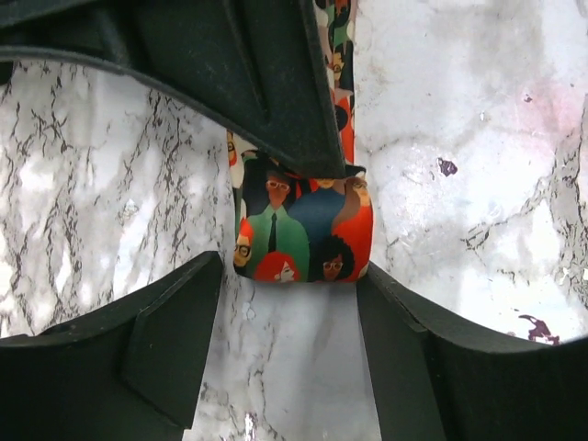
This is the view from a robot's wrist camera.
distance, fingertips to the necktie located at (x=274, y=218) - 1.4 inches
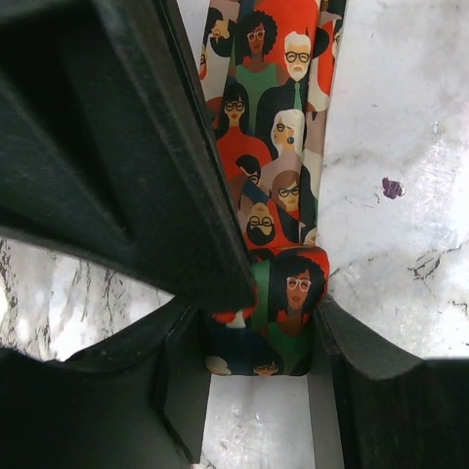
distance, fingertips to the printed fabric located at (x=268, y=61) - 3.4 inches
